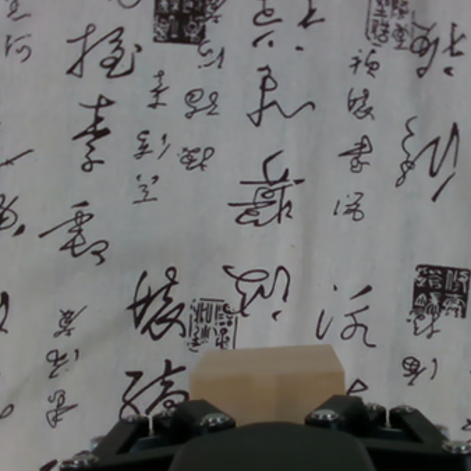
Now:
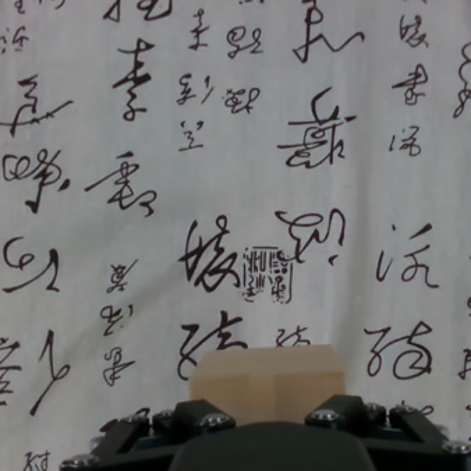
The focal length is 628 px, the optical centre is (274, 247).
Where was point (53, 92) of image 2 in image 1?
[14, 141]
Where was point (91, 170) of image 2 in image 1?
[46, 217]
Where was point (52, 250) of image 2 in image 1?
[3, 292]
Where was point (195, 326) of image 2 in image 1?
[139, 373]
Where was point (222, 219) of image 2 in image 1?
[171, 270]
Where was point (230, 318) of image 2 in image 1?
[174, 367]
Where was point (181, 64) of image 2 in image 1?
[140, 121]
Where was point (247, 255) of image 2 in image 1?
[194, 306]
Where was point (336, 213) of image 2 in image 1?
[282, 271]
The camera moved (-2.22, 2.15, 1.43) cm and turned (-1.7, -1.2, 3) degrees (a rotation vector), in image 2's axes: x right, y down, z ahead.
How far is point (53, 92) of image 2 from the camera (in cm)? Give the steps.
Same point in image 1: (14, 141)
Lens distortion: small
With the camera's turn undone = (14, 141) rotated by (1.7, 1.2, -3) degrees = (22, 136)
Disparity in y = 136 - 92 = 44 px
Pixels from centre = 136 - 247 = -111 px
Depth = (focal length * move down - pixels from centre * move ahead) / disparity = (628 * 2.15 - (-111) * 1.43) / 44 = (1350.2 - (-158.73)) / 44 = 1508.93 / 44 = 34.3 cm
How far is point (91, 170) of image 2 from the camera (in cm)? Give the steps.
Same point in image 1: (46, 217)
Lens distortion: small
With the camera's turn undone = (46, 217) rotated by (1.7, 1.2, -3) degrees = (59, 210)
Disparity in y = 210 - 170 = 40 px
Pixels from centre = 210 - 247 = -37 px
Depth = (focal length * move down - pixels from centre * move ahead) / disparity = (628 * 2.15 - (-37) * 1.43) / 40 = (1350.2 - (-52.91)) / 40 = 1403.11 / 40 = 35.1 cm
